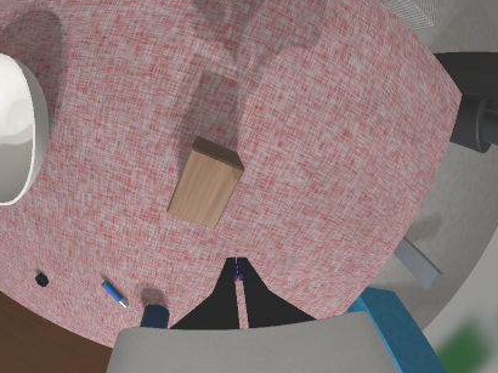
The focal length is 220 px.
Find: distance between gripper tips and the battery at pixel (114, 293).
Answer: 20.3 centimetres, roughly.
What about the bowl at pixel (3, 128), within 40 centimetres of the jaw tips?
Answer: yep
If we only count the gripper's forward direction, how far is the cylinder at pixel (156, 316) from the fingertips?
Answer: 6.5 centimetres in the pointing direction.
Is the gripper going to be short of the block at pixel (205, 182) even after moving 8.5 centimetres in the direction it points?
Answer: nope
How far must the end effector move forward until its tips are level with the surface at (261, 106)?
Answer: The surface at (261, 106) is 9.0 centimetres ahead.
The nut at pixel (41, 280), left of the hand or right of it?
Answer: Left!
